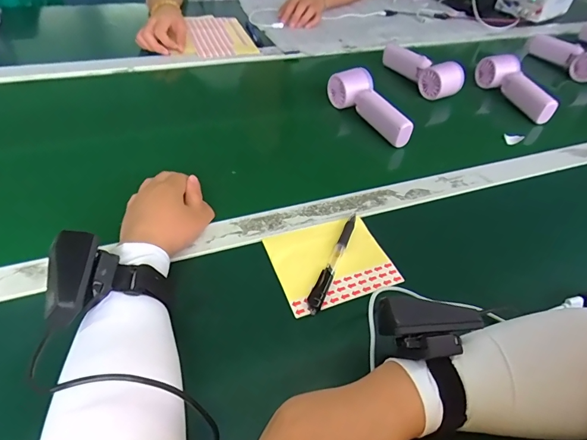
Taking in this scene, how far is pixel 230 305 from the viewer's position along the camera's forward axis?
1.205 feet

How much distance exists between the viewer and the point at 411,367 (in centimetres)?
26.7

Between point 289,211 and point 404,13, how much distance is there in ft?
2.614

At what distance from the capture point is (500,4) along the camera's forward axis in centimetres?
97.4

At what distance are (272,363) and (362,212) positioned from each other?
0.663 feet

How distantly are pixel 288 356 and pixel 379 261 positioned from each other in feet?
0.447

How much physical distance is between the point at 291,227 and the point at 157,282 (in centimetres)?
16.6

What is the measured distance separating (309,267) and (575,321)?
0.753ft

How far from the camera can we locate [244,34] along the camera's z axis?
813 millimetres

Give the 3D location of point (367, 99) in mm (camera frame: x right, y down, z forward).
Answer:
(114, -184, 580)

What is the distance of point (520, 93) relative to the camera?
2.141 ft

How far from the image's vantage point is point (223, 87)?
0.796 m

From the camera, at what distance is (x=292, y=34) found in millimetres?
830

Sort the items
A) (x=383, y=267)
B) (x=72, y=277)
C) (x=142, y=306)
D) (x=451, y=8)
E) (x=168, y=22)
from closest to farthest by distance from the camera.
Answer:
(x=72, y=277)
(x=142, y=306)
(x=383, y=267)
(x=168, y=22)
(x=451, y=8)

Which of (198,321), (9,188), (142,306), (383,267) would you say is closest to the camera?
(142,306)

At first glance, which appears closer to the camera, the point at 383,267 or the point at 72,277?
the point at 72,277

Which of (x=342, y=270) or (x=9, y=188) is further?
(x=9, y=188)

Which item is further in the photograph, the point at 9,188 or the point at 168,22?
the point at 168,22

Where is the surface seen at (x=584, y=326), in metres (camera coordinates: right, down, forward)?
(0.227, 0.083, 0.297)

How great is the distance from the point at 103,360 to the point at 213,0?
100.5cm

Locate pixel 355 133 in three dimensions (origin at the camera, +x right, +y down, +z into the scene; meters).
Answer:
(0.103, -0.143, 0.627)

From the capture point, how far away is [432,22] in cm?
95.2

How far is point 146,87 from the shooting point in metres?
0.727
